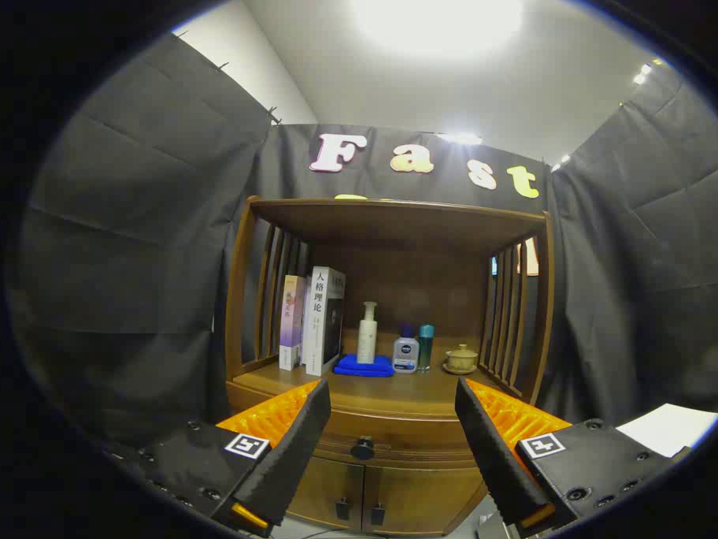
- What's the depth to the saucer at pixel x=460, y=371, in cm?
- Roughly 54.8 centimeters from the viewpoint.
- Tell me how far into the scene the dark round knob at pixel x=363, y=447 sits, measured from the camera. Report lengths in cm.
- It's roughly 27.6 centimeters from the lens.
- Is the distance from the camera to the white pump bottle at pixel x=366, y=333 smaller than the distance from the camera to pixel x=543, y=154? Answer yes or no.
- Yes.
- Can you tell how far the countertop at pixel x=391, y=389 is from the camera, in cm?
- Somewhere near 46.4 centimeters.
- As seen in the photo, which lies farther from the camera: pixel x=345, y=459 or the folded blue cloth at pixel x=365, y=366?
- My answer is the folded blue cloth at pixel x=365, y=366.
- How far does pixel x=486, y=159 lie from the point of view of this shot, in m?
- 1.314 meters.
